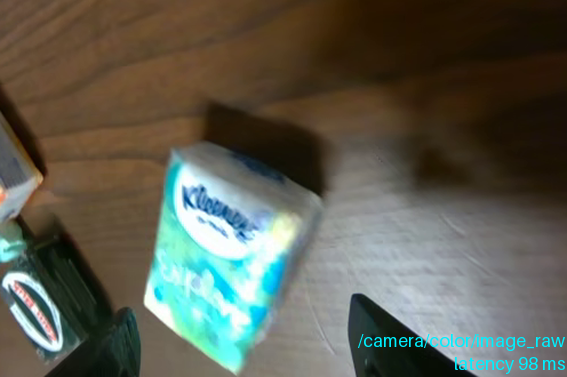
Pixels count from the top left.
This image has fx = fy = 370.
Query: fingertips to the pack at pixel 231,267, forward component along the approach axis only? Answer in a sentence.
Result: The gripper's remaining advance to be level with the pack at pixel 231,267 is 0.028 m.
